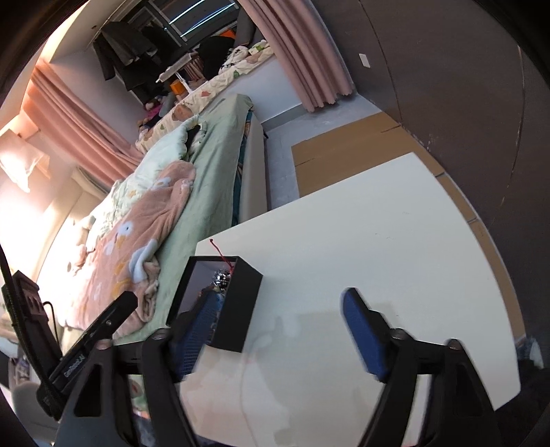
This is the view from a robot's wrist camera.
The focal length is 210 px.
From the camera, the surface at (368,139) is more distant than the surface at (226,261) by 27.9 inches.
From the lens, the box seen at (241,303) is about 9.9 inches away.
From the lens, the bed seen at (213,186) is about 23.2 inches away.
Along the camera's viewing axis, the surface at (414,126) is 30.2 inches out.
